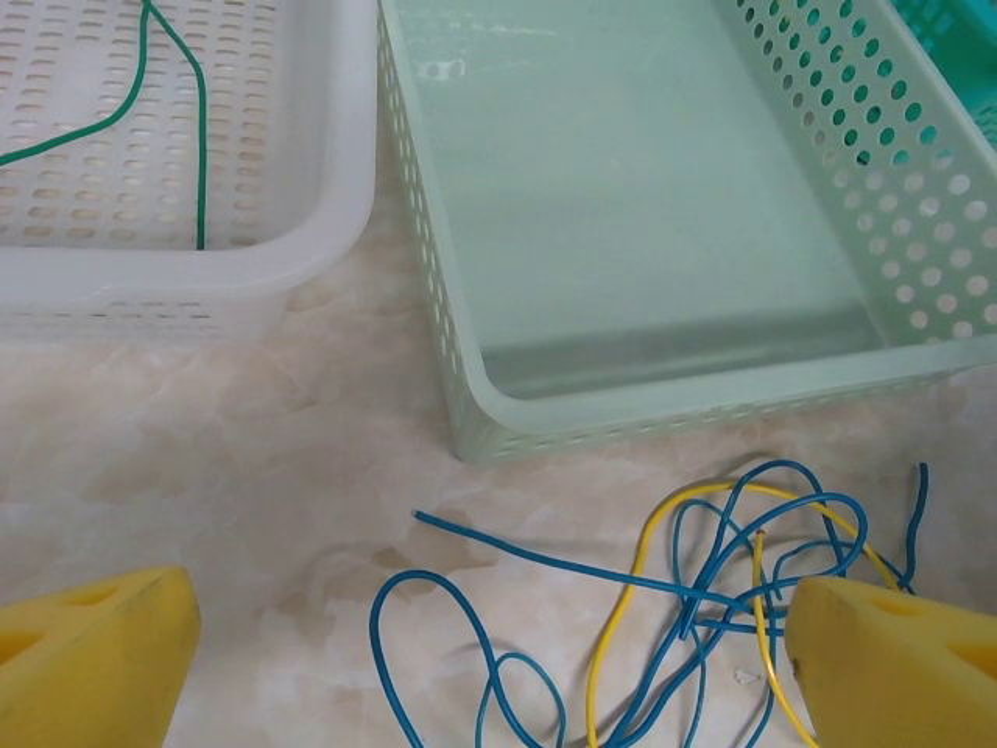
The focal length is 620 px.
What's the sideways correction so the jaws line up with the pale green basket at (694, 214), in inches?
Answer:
Just about 4 in right.
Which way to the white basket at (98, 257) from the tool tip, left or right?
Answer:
That's left.
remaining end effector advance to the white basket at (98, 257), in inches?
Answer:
The white basket at (98, 257) is 3 in ahead.
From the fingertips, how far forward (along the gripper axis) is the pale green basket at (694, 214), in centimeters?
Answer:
26 cm forward.
